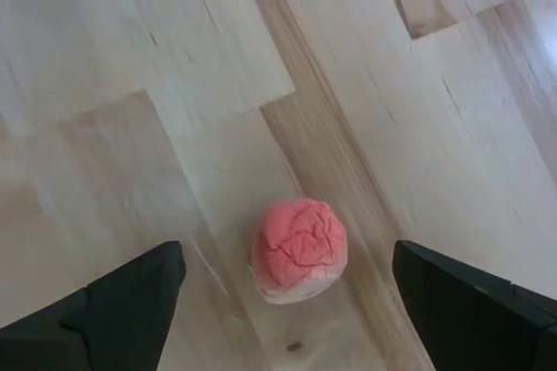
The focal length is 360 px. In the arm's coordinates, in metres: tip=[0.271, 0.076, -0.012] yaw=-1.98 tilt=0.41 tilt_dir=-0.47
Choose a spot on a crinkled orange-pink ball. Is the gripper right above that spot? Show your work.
Crinkled orange-pink ball: pixel (300, 250)
Spot straight below the gripper: (298, 256)
Gap right in the picture ~ 0.000 m
Gap up in the picture ~ 0.003 m
Picture right, in the arm's axes = (cos(yaw), sin(yaw)) = (cos(-1.98), sin(-1.98)) = (-0.398, -0.917)
Picture up, in the arm's axes = (-sin(yaw), cos(yaw)) = (0.917, -0.398)
Move = gap right * picture right + gap up * picture up = 0.000 * (-0.398, -0.917) + 0.003 * (0.917, -0.398) = (0.003, -0.001) m
Target = tip + move = (0.271, 0.076) + (0.003, -0.001) = (0.274, 0.075) m
Length of the move = sqrt(0.003**2 + (-0.001)**2) = 0.003 m
Lined up (within 0.02 m)? 0.003 < 0.02, so yes
